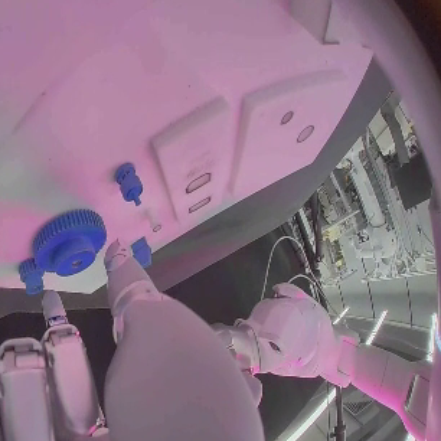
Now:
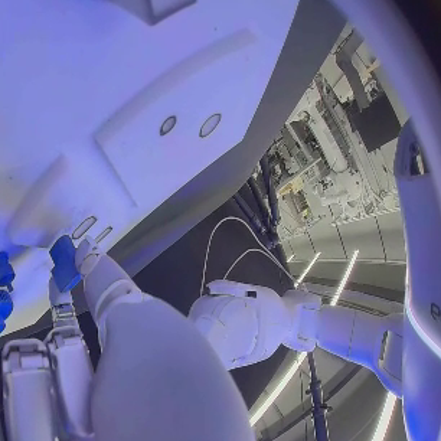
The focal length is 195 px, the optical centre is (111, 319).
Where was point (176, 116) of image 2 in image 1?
[293, 113]
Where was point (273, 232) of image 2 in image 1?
[315, 269]
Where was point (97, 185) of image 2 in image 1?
[226, 144]
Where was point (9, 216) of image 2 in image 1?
[166, 124]
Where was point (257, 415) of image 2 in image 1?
out of view
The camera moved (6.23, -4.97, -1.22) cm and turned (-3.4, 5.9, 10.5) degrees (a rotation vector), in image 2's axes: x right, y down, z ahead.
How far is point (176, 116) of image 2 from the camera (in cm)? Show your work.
Same point in image 1: (293, 113)
Lens distortion: too large to triangulate
Depth by eye ≈ 8.9 cm
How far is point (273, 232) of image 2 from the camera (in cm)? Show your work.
Same point in image 1: (315, 269)
Lens distortion: too large to triangulate
Depth by eye ≈ 51.7 cm
